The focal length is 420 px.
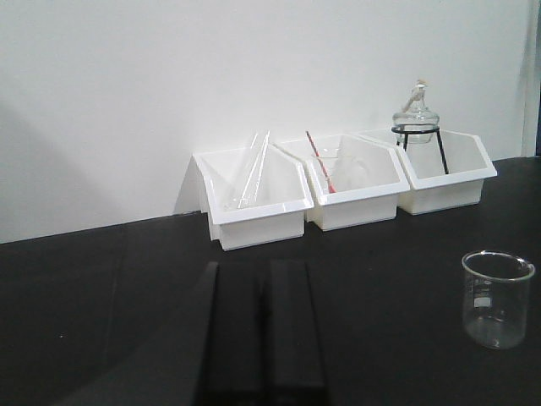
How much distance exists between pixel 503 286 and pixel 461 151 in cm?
42.3

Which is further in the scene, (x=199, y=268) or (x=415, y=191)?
(x=415, y=191)

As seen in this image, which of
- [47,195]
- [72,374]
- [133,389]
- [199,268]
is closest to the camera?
[133,389]

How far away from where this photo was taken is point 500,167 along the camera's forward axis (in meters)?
0.914

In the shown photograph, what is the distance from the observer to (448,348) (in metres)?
0.390

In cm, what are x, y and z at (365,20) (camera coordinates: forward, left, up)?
(81.2, -20.3, 31.6)

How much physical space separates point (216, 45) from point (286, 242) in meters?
0.376

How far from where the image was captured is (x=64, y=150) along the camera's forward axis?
2.385ft

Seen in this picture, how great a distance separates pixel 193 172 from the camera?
0.795 m

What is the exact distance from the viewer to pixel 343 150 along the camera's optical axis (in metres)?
0.829

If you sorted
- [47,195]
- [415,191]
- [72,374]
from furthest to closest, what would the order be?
1. [47,195]
2. [415,191]
3. [72,374]

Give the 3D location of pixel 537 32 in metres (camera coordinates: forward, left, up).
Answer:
(0.906, -0.598, 0.328)

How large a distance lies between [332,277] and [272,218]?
13.5 centimetres

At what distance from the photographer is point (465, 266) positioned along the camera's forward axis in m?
0.385

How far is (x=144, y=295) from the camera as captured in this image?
52.7 centimetres

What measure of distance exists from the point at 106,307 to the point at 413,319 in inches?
13.98

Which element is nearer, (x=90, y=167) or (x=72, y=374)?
(x=72, y=374)

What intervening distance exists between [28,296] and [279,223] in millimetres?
353

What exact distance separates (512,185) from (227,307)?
2.795 feet

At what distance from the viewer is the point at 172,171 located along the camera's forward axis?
2.576 feet

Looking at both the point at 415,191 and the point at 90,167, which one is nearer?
the point at 415,191

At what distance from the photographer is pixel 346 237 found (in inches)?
25.10

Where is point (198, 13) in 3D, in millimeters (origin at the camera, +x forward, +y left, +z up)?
(731, 109, 296)
